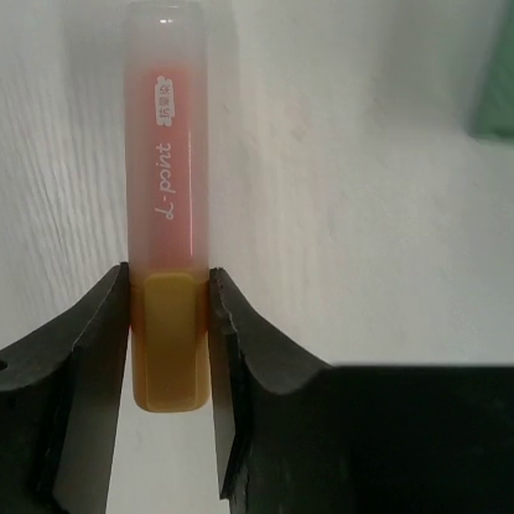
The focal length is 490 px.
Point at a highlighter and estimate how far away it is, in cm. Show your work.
Position in the image: (164, 31)
Edges: (127, 207), (206, 206)
Size in pixels = √((206 - 127)² + (207 - 206)²) = 79 px
Physical size ≈ 2.3 cm
Distance from the camera = focal length × physical size / size in pixels = 490 × 2.3 / 79 = 14.3 cm
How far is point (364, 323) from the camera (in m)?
0.222
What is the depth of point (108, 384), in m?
0.097
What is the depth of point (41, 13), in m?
0.193
